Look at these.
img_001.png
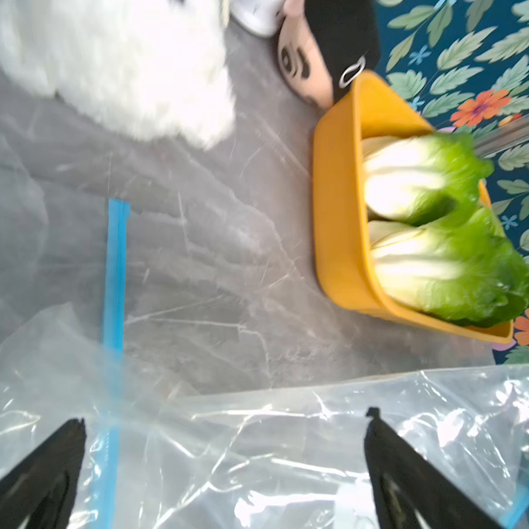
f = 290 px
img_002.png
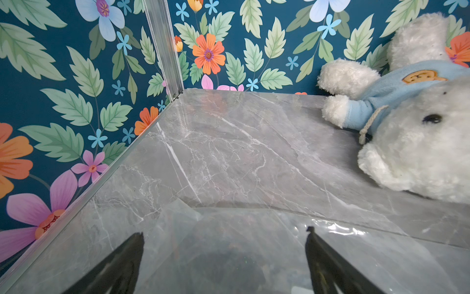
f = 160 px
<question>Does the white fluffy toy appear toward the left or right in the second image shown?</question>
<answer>right</answer>
